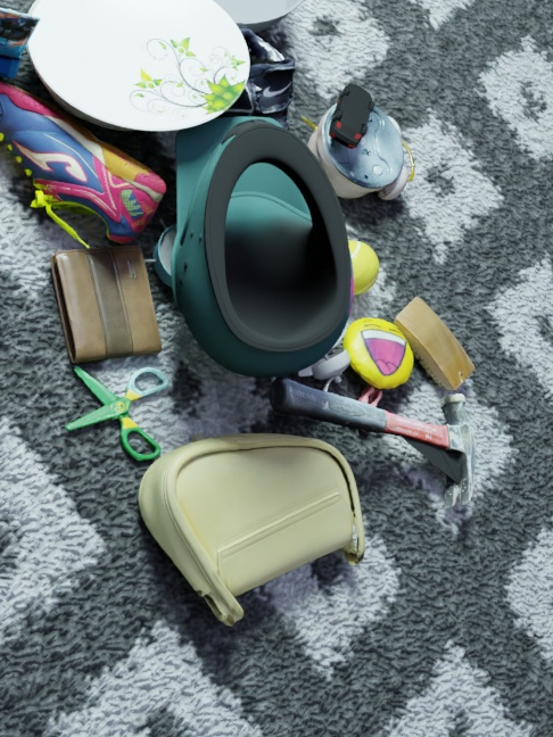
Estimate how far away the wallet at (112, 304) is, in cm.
108.9
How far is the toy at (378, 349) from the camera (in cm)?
123.3
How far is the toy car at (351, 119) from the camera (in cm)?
124.4
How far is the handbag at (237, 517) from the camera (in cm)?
108.5
